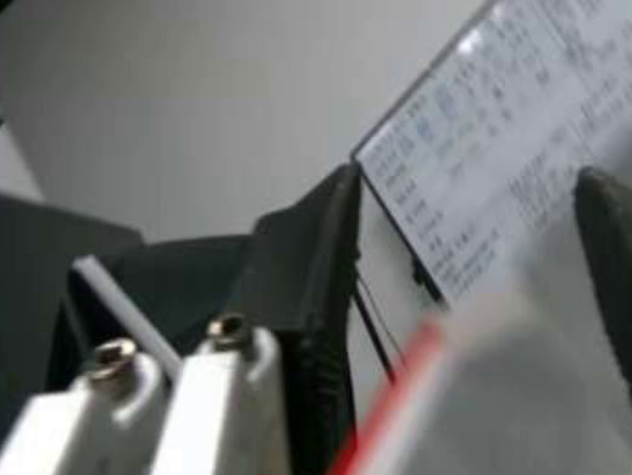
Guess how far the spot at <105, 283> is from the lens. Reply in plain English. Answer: Its depth is about 1.13 m.
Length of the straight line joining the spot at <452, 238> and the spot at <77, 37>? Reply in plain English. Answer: approx 1.65 m
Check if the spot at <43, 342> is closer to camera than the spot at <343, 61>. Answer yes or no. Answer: yes
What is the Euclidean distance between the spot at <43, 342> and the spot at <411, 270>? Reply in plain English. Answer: It comes to 1.64 m.
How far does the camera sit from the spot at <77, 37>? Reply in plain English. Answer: Depth: 2.58 m.
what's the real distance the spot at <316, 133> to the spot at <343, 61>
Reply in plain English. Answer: Best guess: 0.25 m.
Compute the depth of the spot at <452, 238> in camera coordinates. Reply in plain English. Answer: About 2.36 m from the camera.
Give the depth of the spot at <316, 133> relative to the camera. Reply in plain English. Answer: 2.45 m from the camera.
